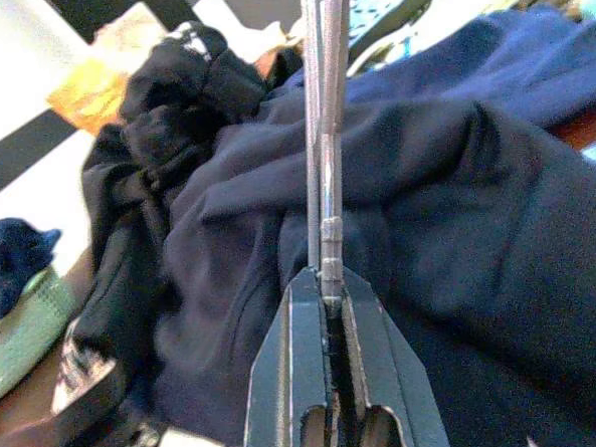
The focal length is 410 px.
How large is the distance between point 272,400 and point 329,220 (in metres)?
0.040

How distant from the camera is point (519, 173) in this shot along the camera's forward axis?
15.7 centimetres

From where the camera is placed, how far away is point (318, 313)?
0.271ft

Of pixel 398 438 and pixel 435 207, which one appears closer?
pixel 398 438

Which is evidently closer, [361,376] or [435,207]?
[361,376]

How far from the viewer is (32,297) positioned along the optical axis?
1.699ft

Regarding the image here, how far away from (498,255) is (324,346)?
95mm

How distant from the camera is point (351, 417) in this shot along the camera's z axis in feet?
0.227

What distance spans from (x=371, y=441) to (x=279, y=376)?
18 mm

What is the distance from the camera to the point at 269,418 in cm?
6.5

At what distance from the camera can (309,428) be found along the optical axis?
2.57 inches

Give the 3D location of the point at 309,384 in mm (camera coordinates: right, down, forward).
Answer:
(2, 27, 68)

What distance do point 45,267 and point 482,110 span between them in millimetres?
556

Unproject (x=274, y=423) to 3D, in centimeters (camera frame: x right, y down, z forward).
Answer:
(-0.4, 3.2, 6.4)

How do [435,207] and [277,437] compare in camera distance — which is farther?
[435,207]

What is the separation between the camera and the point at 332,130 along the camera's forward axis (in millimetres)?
89

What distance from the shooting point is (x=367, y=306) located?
85 millimetres

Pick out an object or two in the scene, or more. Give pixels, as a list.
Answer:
- thin grey hanger (321, 139)
